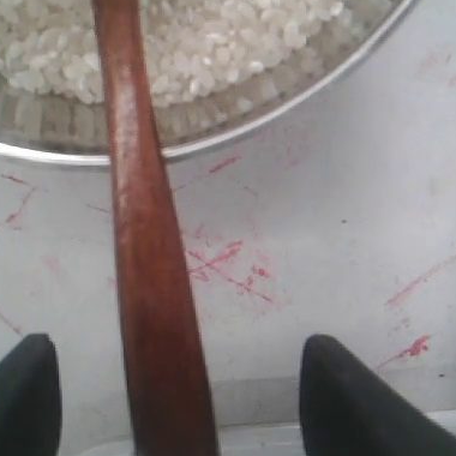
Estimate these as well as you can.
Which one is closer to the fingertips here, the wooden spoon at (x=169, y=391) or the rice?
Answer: the wooden spoon
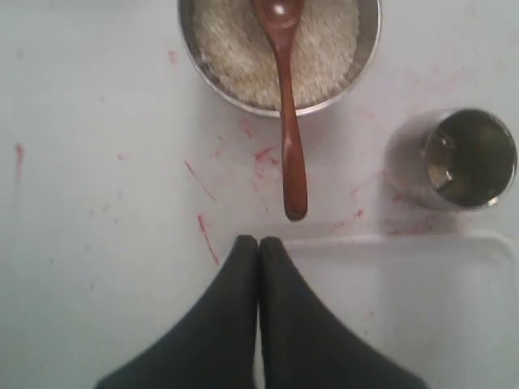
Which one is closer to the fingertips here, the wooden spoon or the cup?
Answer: the wooden spoon
